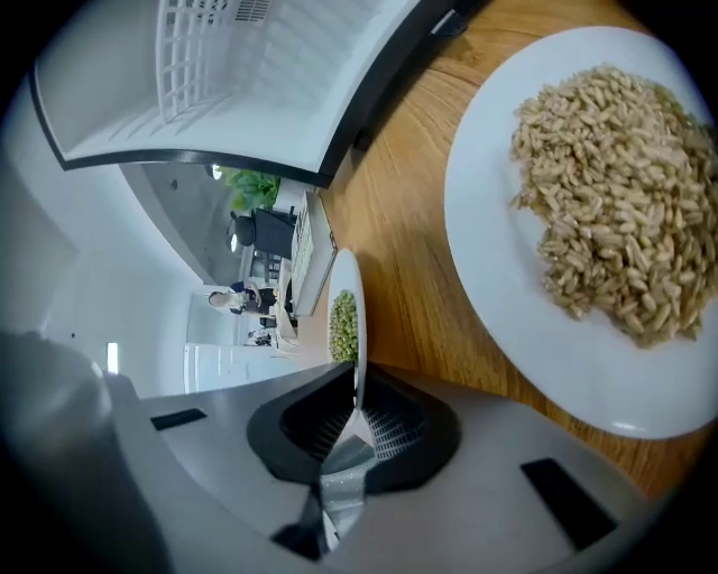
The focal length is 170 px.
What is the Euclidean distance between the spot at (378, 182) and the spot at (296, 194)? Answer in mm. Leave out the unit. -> 340
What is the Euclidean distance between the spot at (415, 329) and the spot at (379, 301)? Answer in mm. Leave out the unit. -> 44
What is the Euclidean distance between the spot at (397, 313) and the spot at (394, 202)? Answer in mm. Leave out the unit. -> 90
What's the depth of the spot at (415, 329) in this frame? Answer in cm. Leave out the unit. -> 10.3
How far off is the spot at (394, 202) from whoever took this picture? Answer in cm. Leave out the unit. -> 13.2
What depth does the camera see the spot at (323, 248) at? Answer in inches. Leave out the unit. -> 9.1
